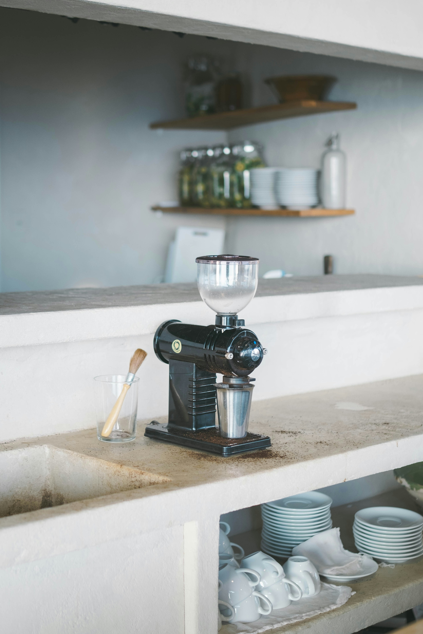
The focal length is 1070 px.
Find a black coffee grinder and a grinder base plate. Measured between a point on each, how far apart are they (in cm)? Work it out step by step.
Black coffee grinder: at (211, 359), depth: about 200.7 cm
Grinder base plate: at (207, 439), depth: about 204.1 cm
Offset in the image plane: about 15.4 cm
Depth offset = 204.1 - 200.7 = 3.4 cm
Straight-line distance = sqrt(offset in the image plane^2 + depth offset^2) = sqrt(15.4^2 + 3.4^2) = 15.8 cm
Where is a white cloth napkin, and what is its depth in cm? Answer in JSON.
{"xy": [330, 554], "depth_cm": 224.3}
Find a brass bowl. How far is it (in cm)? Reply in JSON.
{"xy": [300, 87], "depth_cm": 384.2}
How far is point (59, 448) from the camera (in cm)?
205.6
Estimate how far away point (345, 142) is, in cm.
388.5
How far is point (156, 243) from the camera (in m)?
4.64
